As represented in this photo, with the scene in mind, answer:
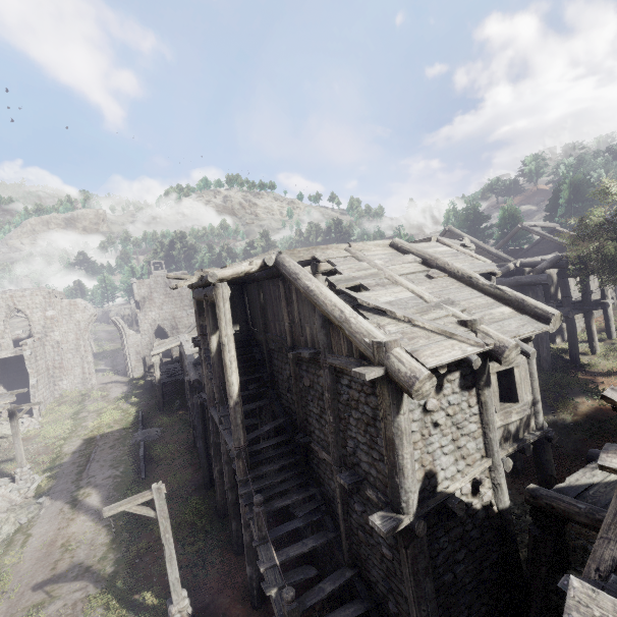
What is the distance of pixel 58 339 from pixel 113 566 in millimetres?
27514

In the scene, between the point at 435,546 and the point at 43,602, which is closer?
the point at 435,546

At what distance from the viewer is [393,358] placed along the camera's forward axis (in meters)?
6.20

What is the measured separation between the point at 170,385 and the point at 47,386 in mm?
11066

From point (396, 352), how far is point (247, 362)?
8.65 meters

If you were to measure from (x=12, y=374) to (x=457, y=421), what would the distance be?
39.7 meters

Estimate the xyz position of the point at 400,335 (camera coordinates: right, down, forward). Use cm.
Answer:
(200, 59, 707)

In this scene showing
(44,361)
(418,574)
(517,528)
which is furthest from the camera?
(44,361)

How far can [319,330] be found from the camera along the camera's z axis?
8.67 m

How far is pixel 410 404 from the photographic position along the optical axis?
6660 millimetres

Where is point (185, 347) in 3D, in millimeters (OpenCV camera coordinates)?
(-8998, 2889, 23869)

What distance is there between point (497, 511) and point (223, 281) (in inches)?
363

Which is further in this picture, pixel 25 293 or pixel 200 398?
pixel 25 293

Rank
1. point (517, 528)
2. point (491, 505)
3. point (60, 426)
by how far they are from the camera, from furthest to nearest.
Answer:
1. point (60, 426)
2. point (517, 528)
3. point (491, 505)

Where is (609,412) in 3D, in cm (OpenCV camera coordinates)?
(1253, 435, 1362)

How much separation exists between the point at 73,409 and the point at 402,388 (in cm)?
3295

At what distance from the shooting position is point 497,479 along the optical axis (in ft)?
24.6

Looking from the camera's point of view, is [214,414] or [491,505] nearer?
[491,505]

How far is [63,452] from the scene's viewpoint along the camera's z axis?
2177 cm

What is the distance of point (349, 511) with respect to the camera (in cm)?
848

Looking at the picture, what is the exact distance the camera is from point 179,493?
16550 mm

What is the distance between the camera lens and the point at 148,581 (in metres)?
11.8

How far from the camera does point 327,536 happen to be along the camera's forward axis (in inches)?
364
